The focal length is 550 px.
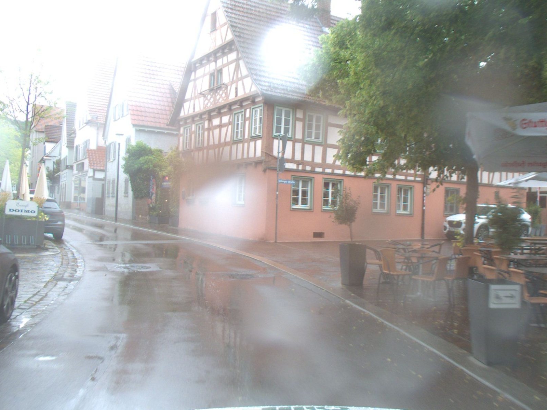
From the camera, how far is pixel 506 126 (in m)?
6.33

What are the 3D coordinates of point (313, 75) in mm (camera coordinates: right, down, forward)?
(1061, -3258, 14500)

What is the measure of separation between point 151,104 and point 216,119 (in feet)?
43.2

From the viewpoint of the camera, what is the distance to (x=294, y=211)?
2184 centimetres

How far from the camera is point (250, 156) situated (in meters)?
22.2

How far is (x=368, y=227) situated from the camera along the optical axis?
23910 millimetres

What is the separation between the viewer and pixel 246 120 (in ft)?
74.4

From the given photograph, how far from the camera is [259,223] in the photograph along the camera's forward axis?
21680mm

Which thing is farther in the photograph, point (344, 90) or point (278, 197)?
point (278, 197)

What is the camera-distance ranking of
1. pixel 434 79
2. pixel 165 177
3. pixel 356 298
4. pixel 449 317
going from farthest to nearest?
pixel 165 177, pixel 434 79, pixel 356 298, pixel 449 317

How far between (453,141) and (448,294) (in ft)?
13.2

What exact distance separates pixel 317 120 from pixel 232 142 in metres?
4.25

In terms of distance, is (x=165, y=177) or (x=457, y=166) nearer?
(x=457, y=166)

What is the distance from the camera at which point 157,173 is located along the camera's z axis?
32131mm

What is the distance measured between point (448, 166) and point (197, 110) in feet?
52.9

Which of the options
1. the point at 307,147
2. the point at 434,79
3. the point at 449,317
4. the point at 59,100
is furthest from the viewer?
the point at 307,147

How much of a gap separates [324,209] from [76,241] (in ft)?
31.9

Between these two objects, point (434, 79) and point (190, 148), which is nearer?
point (434, 79)

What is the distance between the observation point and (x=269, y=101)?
21348 mm

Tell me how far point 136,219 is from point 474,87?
92.2 ft

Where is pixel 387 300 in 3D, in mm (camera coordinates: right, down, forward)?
(1821, 1448, 8800)

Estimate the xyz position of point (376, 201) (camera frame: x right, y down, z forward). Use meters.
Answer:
(4.55, -0.17, 24.38)

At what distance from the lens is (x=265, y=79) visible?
71.4ft
